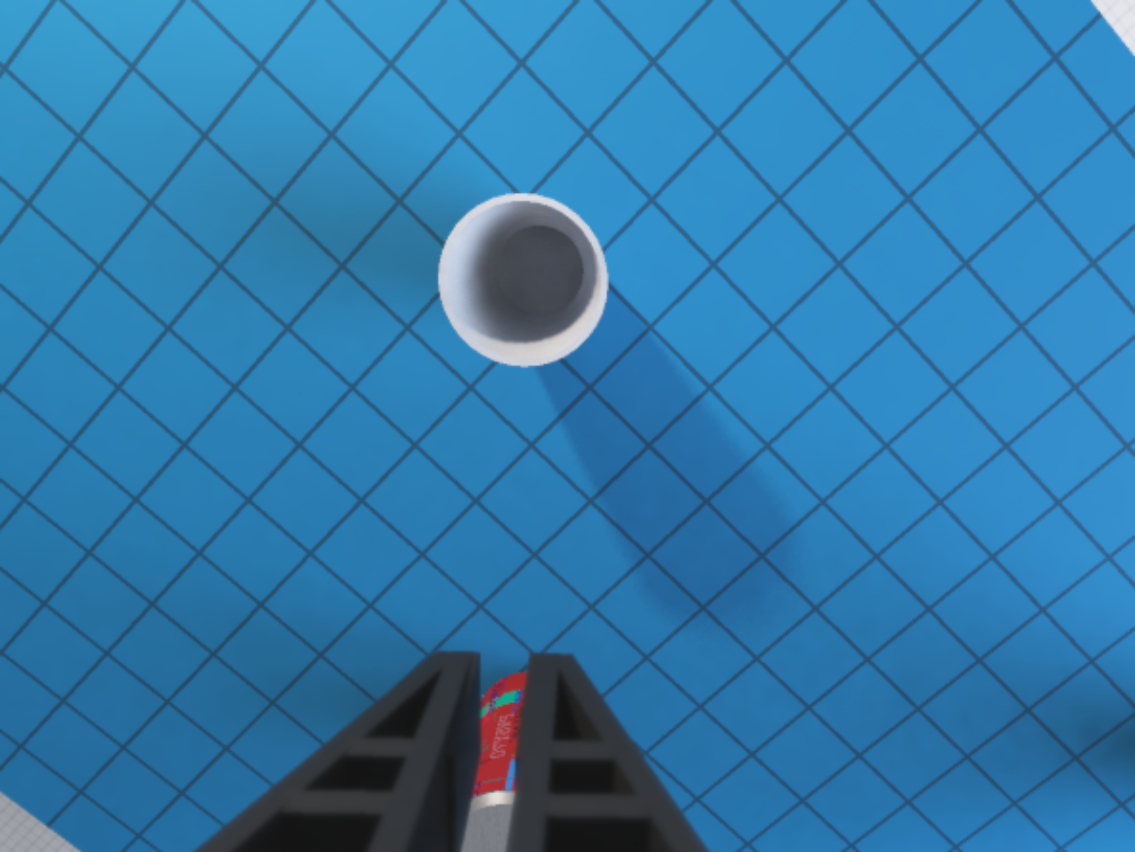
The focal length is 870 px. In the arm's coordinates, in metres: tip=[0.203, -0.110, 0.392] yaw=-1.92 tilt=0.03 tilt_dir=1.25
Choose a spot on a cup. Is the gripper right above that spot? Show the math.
Cup: at (523, 280)
Where the gripper would land: (592, 334)
Error right in the image: about -0.038 m
Error up in the image: about 0.028 m
Image right, in the arm's axes = (cos(yaw), sin(yaw)) = (cos(-1.92), sin(-1.92)) = (-0.342, -0.940)
Image up, in the arm's axes = (-sin(yaw), cos(yaw)) = (0.940, -0.342)
Move = error right * image right + error up * image up = -0.038 * (-0.342, -0.940) + 0.028 * (0.940, -0.342) = (0.039, 0.026) m
New position = tip + move = (0.203, -0.110) + (0.039, 0.026) = (0.242, -0.084) m
Distance to move = sqrt(0.039^2 + 0.026^2) = 0.047 m
Lined up (within 0.02 m)? 0.047 >= 0.02, so no
